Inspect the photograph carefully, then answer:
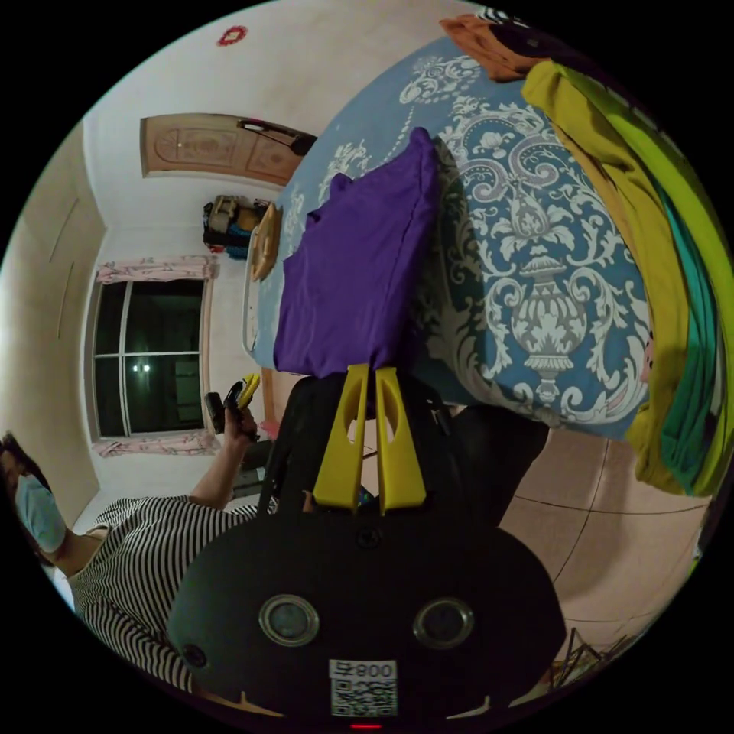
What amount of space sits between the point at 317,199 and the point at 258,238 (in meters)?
0.78

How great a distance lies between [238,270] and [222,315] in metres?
0.79

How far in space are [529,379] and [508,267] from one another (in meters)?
0.11

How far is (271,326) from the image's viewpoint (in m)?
0.96

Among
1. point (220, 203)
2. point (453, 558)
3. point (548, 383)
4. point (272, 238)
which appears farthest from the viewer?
point (220, 203)

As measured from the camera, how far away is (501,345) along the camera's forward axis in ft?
0.61

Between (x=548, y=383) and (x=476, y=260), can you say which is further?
(x=476, y=260)

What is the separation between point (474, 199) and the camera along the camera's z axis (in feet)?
0.63

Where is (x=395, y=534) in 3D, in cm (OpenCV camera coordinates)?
(0.7, 4.1, 4.6)

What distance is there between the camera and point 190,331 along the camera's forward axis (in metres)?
2.69

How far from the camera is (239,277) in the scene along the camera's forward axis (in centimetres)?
289.0

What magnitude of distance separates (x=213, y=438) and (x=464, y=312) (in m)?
3.57

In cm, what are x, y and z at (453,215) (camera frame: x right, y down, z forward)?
(11.2, -20.3, 21.8)

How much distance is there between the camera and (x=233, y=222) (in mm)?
2200

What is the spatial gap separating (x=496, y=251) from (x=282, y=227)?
1.05 meters

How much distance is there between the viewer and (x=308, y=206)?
617mm

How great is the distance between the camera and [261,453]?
2.70m

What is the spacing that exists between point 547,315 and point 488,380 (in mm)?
87

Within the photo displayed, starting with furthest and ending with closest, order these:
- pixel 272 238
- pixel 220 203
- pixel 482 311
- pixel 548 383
1. pixel 220 203
2. pixel 272 238
3. pixel 482 311
4. pixel 548 383

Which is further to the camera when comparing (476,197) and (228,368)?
(228,368)

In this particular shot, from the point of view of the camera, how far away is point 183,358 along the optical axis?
8.749 ft

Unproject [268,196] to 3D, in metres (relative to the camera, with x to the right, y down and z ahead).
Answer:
(-1.416, -2.562, 2.290)

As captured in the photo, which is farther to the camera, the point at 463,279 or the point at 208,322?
the point at 208,322
